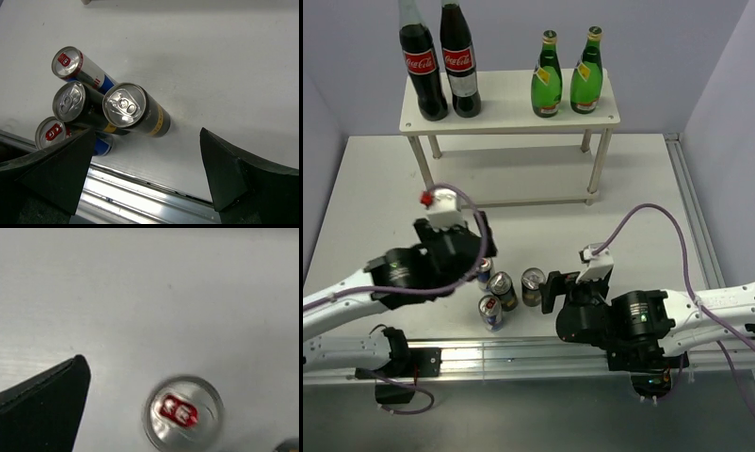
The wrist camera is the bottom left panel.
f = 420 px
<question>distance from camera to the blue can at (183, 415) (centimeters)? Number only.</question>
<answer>26.1</answer>
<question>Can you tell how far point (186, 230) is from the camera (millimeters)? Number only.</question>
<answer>435</answer>
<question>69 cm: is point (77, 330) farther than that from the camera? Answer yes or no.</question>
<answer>no</answer>
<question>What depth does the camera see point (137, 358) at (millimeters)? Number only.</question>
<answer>402</answer>
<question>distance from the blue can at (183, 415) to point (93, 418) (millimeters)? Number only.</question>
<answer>148</answer>
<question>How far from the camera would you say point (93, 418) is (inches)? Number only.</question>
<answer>15.3</answer>
